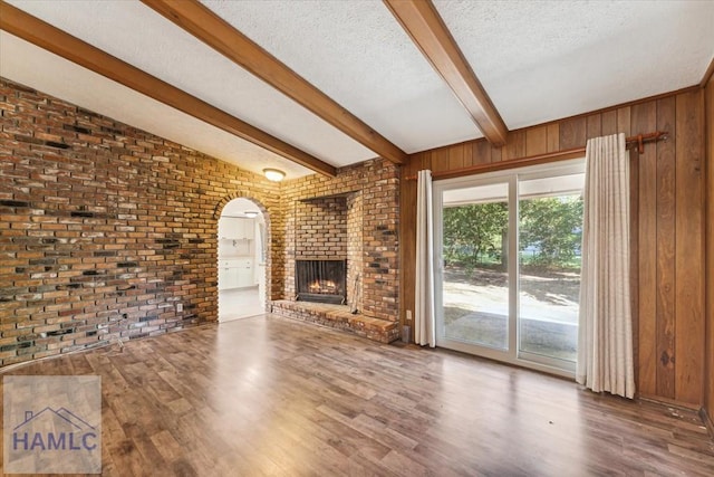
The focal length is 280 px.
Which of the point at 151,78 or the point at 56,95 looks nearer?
the point at 151,78

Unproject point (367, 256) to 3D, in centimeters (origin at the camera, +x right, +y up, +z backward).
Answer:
(16, -27, -426)

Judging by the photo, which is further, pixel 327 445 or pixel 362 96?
pixel 362 96

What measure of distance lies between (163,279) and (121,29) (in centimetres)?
318

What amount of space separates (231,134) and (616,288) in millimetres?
4496

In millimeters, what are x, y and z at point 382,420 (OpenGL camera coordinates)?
(187, -1356, -2115)

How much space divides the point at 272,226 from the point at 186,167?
5.82ft

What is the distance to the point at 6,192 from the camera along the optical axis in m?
3.13

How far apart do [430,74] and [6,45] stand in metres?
3.78

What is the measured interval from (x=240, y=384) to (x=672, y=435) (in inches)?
132

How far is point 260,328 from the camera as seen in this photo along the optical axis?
14.7ft

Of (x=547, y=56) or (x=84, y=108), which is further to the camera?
(x=84, y=108)

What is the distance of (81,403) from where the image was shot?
92.2 inches

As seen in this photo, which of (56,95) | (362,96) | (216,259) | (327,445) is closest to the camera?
(327,445)

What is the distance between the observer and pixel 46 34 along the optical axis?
2.28 metres

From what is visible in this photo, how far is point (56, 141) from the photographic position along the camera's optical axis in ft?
11.2

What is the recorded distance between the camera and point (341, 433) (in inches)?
77.7

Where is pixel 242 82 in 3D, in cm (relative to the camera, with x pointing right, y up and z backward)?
(-110, 150, -272)

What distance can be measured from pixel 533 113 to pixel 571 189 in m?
0.84

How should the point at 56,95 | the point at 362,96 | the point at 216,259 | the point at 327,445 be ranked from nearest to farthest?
the point at 327,445 < the point at 362,96 < the point at 56,95 < the point at 216,259

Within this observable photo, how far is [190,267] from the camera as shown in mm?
4516

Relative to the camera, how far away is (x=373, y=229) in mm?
4188

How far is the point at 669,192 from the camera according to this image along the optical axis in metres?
2.30
